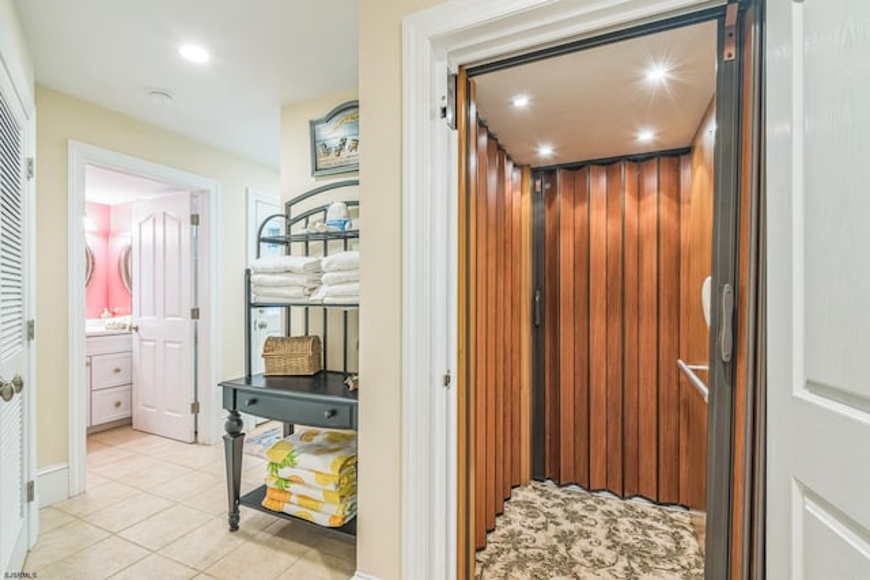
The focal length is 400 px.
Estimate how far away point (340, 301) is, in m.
1.95
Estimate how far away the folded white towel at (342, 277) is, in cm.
199.0
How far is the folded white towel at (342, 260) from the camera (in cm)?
198.3
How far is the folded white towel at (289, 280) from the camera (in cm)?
216.0
